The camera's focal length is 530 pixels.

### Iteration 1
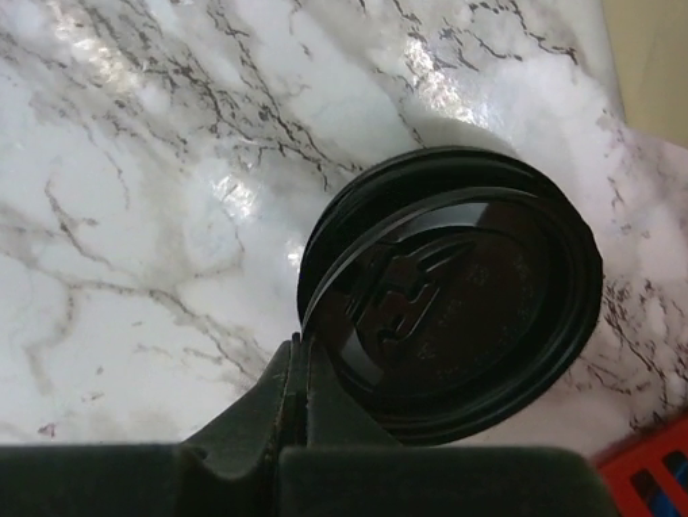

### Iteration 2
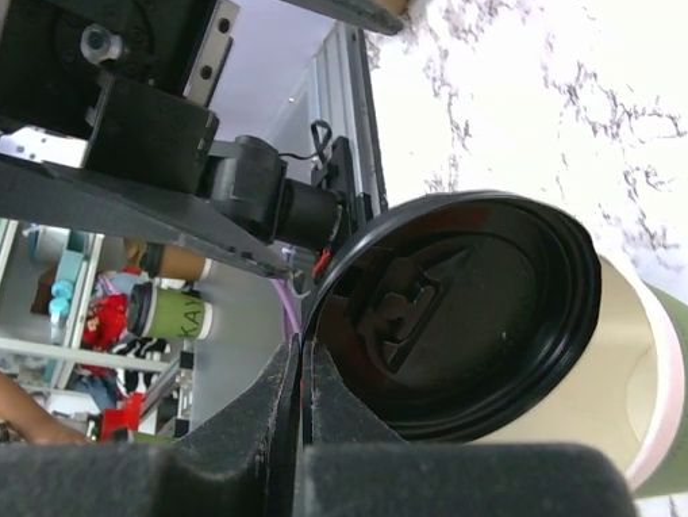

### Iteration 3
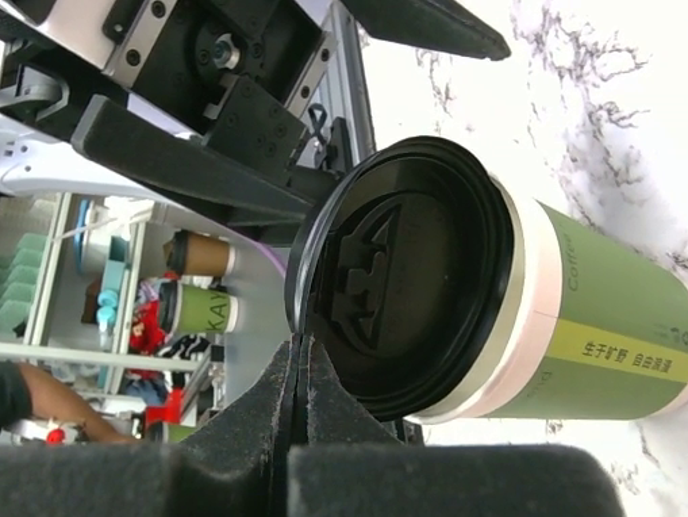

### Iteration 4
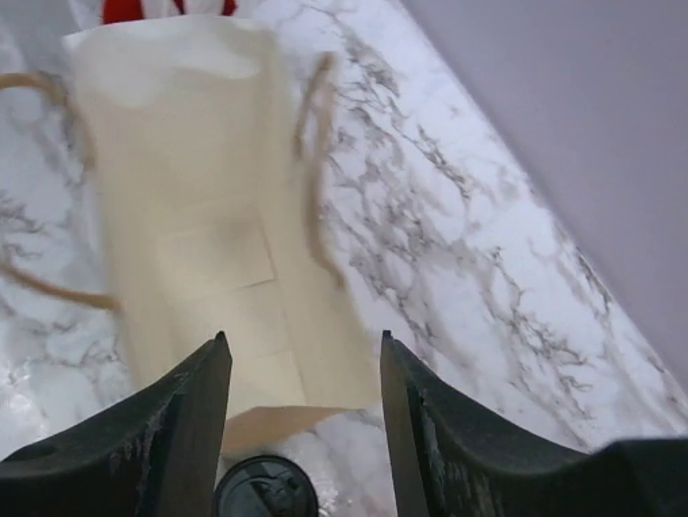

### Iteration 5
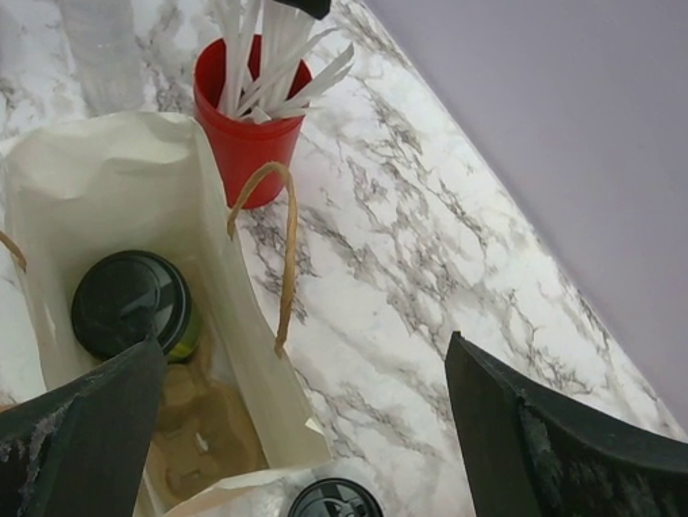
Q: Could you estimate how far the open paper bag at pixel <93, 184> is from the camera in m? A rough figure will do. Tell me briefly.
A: Roughly 0.33 metres from the viewpoint.
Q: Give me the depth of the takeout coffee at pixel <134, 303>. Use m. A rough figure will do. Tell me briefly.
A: 0.39 metres or so.
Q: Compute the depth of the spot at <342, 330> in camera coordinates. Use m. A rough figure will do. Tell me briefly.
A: It's about 0.57 metres away.
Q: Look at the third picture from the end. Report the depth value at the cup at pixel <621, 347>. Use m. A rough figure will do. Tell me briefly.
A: It's roughly 0.16 metres from the lens.
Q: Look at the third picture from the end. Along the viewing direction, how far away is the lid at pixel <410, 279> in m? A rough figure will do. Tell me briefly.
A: Estimated at 0.15 metres.
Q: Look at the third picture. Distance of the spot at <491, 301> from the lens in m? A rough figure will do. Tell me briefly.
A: The spot at <491, 301> sits about 0.15 metres away.
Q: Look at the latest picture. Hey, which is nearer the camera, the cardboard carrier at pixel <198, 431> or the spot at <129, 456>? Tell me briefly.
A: The nearer one is the spot at <129, 456>.
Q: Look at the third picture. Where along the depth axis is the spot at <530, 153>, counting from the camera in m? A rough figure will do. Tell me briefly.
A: 0.31 metres from the camera.
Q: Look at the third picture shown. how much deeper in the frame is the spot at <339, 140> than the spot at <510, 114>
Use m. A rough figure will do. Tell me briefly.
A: The spot at <339, 140> is farther by 0.23 metres.
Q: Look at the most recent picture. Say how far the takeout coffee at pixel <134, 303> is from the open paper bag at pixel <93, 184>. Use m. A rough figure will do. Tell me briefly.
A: It comes to 0.10 metres.
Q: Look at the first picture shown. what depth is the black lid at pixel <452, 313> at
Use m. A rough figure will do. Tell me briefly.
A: Around 0.17 metres.
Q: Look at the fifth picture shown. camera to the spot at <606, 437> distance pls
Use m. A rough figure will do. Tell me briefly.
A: Depth: 0.08 metres.
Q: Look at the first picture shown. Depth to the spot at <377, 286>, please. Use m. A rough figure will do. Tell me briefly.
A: It's 0.16 metres away.
